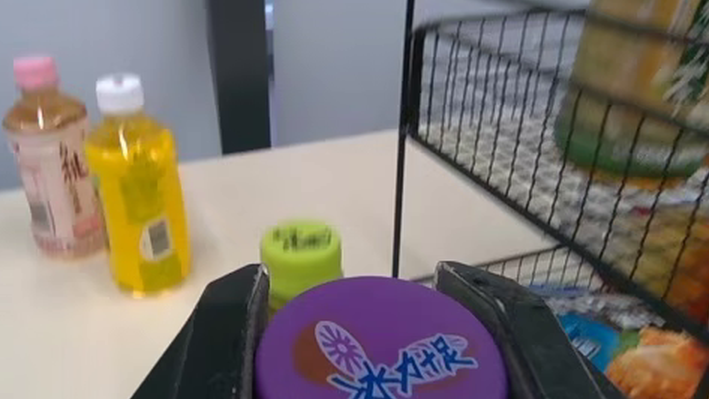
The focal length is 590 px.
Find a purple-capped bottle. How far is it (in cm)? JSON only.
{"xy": [382, 383], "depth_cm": 6.7}
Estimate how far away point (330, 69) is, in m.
0.81
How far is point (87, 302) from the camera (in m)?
0.43
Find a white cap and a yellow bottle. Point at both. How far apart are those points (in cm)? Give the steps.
White cap: at (119, 93), depth ≈ 36.9 cm
Yellow bottle: at (129, 150), depth ≈ 37.7 cm
Gap across the image ≈ 3.5 cm
Depth gap = 37.7 − 36.9 = 0.8 cm
Distance = √(gap across the image² + depth gap²) = √(3.5² + 0.8²) = 3.6 cm
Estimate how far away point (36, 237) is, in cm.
46.9
